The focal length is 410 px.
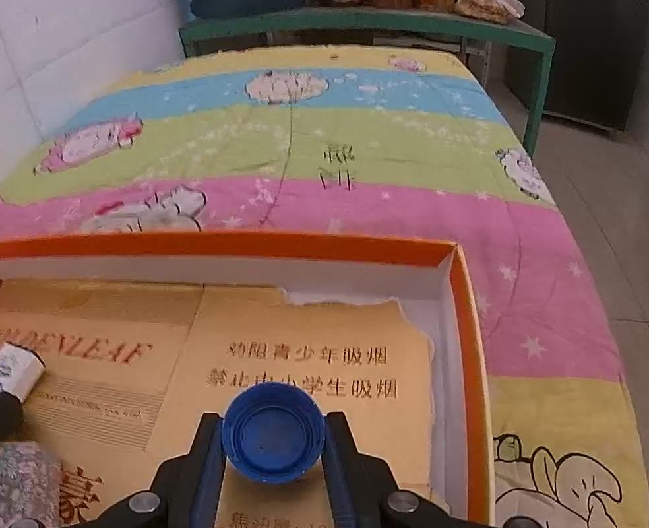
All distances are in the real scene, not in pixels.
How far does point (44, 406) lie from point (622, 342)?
3.482ft

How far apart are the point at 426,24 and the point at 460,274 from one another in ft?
2.528

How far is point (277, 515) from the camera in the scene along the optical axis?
0.362 ft

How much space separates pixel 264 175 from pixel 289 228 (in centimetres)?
5.9

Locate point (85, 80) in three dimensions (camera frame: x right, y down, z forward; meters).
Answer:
(-0.325, -0.277, 0.462)

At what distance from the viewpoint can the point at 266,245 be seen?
0.552 feet

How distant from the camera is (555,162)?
1.340 meters

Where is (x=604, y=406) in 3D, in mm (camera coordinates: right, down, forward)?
(126, 56, 139)

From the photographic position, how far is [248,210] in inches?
9.11

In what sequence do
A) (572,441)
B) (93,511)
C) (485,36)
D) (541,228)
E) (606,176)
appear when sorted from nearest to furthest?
1. (93,511)
2. (572,441)
3. (541,228)
4. (485,36)
5. (606,176)

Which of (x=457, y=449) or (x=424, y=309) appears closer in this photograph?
(x=457, y=449)

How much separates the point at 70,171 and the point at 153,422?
26.9 centimetres

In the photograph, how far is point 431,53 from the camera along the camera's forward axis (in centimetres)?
50.3

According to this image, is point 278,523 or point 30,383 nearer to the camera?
point 278,523

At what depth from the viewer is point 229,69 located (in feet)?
1.505

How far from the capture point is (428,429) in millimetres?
132

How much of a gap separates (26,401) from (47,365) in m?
0.021

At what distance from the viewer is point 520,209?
23.5 cm

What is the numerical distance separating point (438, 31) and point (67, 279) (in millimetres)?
818

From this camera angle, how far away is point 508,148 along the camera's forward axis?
0.971 ft

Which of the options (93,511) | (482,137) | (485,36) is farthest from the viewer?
(485,36)

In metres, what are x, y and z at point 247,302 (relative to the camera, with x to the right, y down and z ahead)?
(-0.034, 0.017, 0.177)
